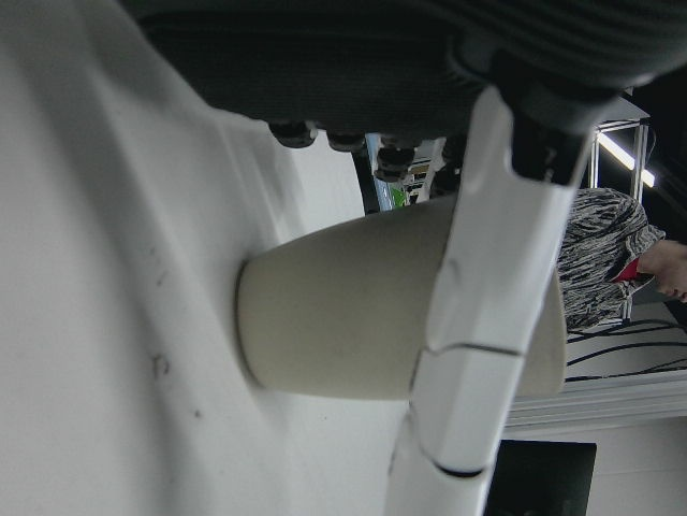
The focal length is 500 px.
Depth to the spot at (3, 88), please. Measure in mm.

approx. 92mm

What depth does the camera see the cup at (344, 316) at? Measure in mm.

approx. 156mm

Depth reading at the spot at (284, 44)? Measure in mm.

approx. 81mm

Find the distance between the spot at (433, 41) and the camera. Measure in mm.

approx. 77mm

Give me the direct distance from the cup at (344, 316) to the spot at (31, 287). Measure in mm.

approx. 88mm

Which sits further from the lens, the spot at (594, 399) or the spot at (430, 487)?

the spot at (594, 399)

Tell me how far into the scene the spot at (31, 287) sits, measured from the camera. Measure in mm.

approx. 91mm

